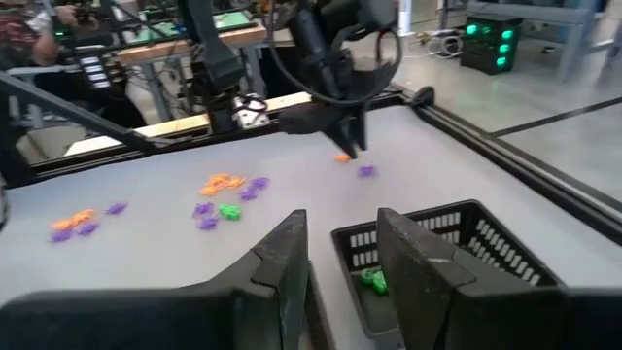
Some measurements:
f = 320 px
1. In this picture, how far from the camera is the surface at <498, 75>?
310 cm
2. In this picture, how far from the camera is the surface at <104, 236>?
43 cm
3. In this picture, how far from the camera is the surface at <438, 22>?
451 cm
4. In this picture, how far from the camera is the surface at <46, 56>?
178 cm
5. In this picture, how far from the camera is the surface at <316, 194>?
45 cm
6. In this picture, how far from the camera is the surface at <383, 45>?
39 cm
